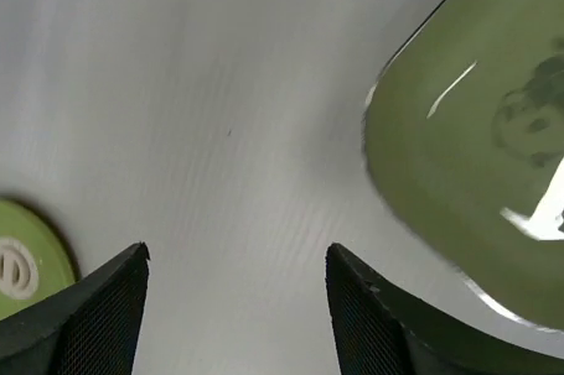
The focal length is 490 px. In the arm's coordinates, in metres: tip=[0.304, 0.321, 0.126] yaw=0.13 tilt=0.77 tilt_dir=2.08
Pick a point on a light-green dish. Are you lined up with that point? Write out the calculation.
Light-green dish: at (503, 118)
Spot straight below the gripper: (306, 191)
Gap right in the picture ≈ 0.088 m
Gap up in the picture ≈ 0.039 m
Picture right, in the arm's axes = (cos(yaw), sin(yaw)) = (cos(0.13), sin(0.13)) = (0.992, 0.130)
Picture up, in the arm's axes = (-sin(yaw), cos(yaw)) = (-0.130, 0.992)
Move = gap right × picture right + gap up × picture up = 0.088 × (0.992, 0.130) + 0.039 × (-0.130, 0.992) = (0.082, 0.050) m
Goal = tip + move = (0.304, 0.321) + (0.082, 0.050) = (0.386, 0.371) m
Length of the move = √(0.082² + 0.050²) = 0.096 m
Lined up (within 0.02 m)? 0.096 ≥ 0.02, so no
